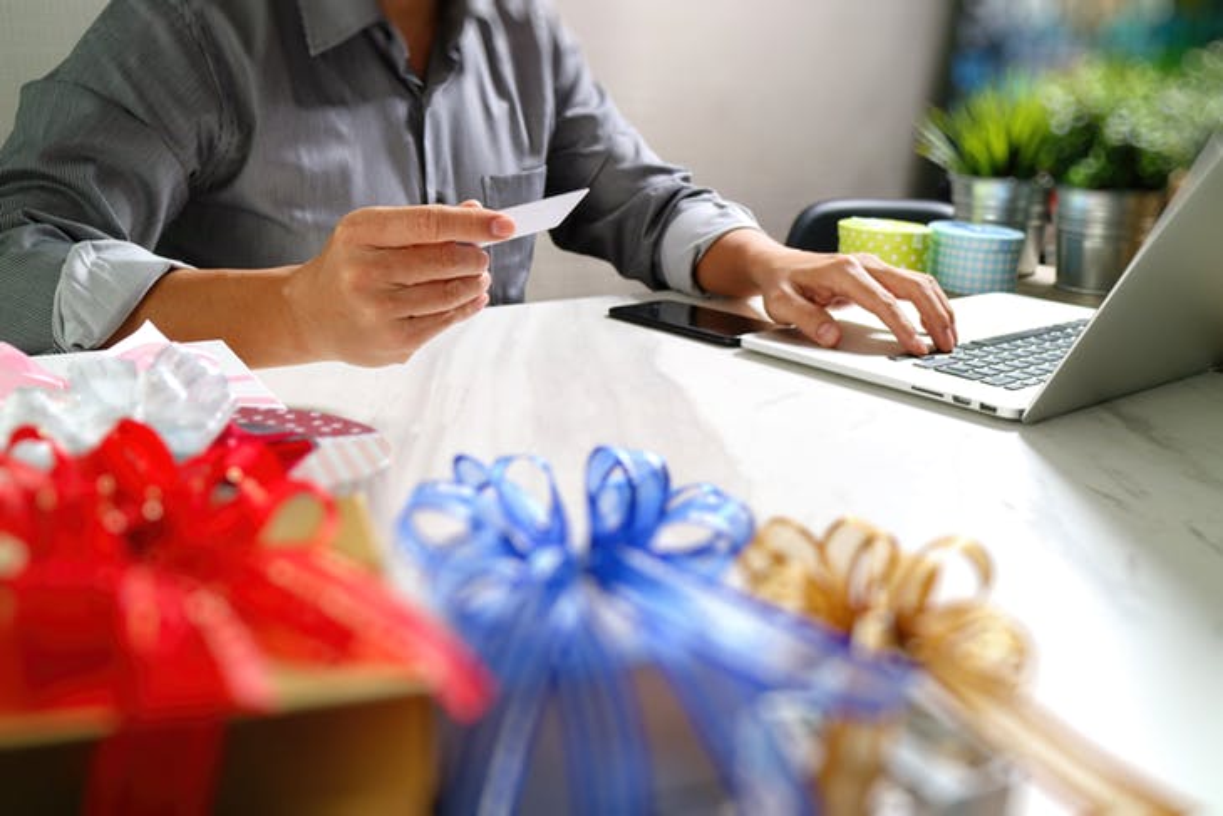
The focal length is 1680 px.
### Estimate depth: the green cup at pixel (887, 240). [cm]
161 cm.

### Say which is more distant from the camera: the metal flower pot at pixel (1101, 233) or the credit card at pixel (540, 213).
The metal flower pot.

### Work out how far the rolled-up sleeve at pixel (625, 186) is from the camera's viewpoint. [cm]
176 cm.

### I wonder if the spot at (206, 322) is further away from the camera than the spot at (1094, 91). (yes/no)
No.

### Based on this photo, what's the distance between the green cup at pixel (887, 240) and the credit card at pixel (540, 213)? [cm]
58 cm.

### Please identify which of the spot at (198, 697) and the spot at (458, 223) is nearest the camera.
The spot at (198, 697).

